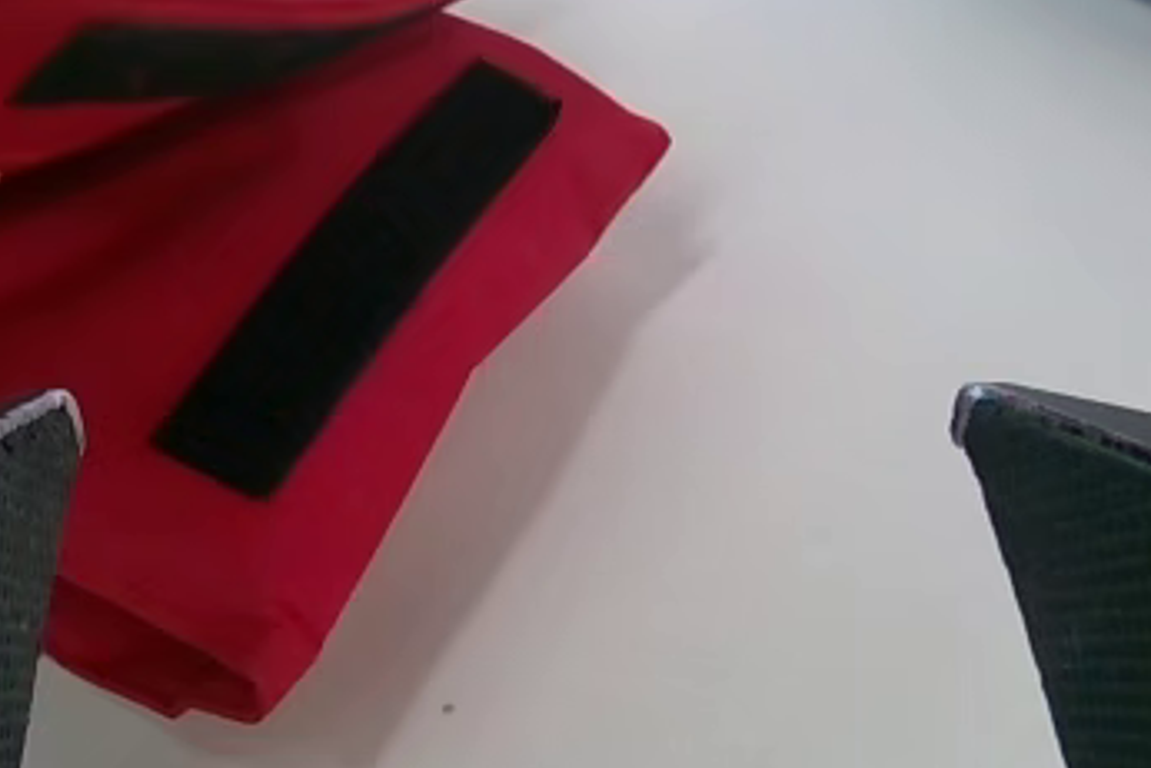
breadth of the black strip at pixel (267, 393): 0.023 meters
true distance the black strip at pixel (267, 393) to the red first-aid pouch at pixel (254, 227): 0.039 meters
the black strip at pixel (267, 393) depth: 0.224 meters
